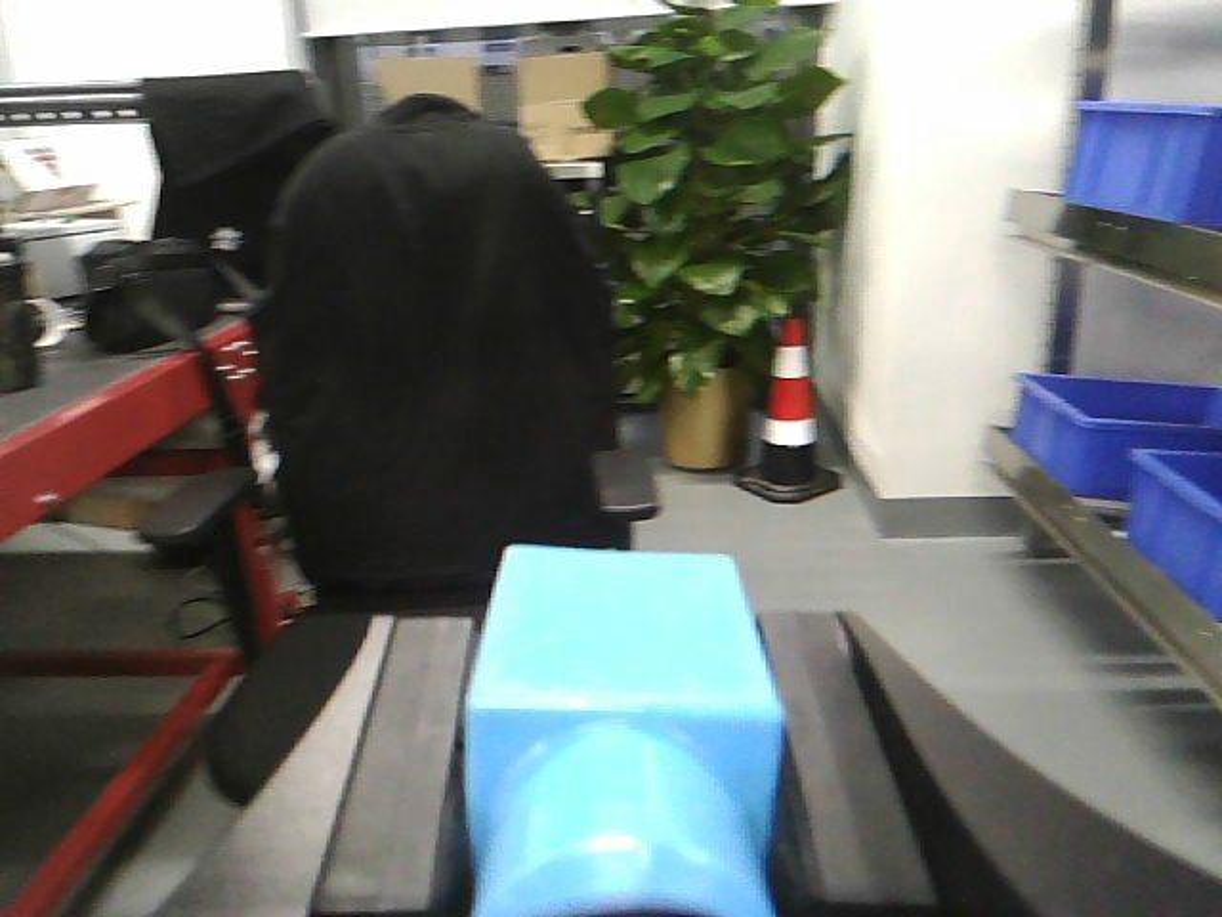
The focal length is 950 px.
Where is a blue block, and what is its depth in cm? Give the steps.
Pixel: (623, 705)
Endpoints: (466, 731), (783, 731)
Size in pixels = 783 − 466 = 317 px
Actual size ≈ 2.9 cm
Distance from the camera = focal length × actual size / size in pixels = 950 × 2.9 / 317 = 8.7 cm
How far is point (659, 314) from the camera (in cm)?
257.9
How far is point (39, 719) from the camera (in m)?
1.798
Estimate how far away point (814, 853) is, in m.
0.079
